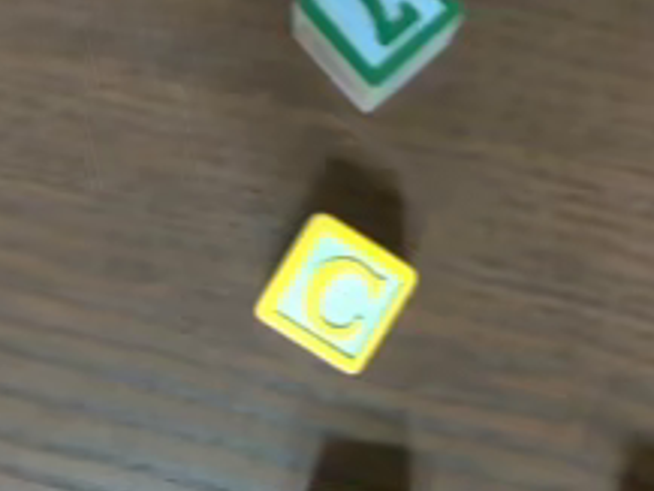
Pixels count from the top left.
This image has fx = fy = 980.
> Tell me the distance from the camera to the point at column 474, row 441. In centimeters, please.
Approximately 26.6 centimetres.
> i need the depth for the point at column 296, row 224
In centimeters, please.
Approximately 26.8 centimetres.
> What's the distance from my viewpoint to the point at column 357, row 155, in centimeters?
Approximately 27.0 centimetres.
> What depth would a depth sensor at the camera report for the point at column 601, row 344, in centimeters?
Approximately 26.8 centimetres.
> At what distance from the camera does the point at column 480, row 257 appear, in centimeters?
Approximately 26.9 centimetres.
> camera to the point at column 7, row 438 distance pls
In centimeters, please.
Approximately 26.3 centimetres.
> camera to the point at column 537, row 112 distance pls
In centimeters, please.
Approximately 27.2 centimetres.
> Can you estimate how far the point at column 480, row 257 is from the point at column 357, row 155, in centimeters?
Approximately 4.3 centimetres.
